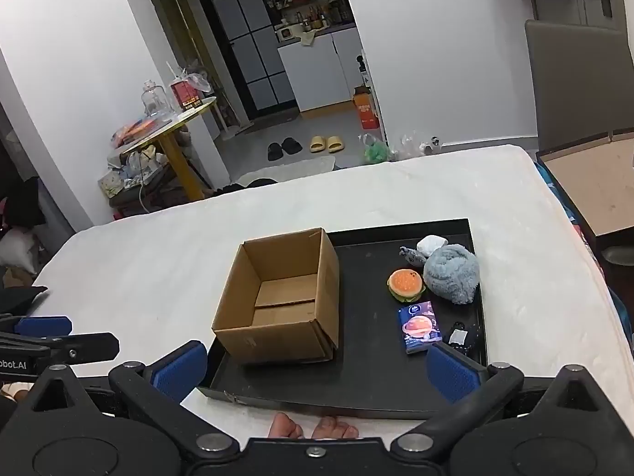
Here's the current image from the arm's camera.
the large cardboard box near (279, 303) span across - 6.5 in
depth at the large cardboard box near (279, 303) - 20.9 in
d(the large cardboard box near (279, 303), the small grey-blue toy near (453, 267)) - 10.4 in
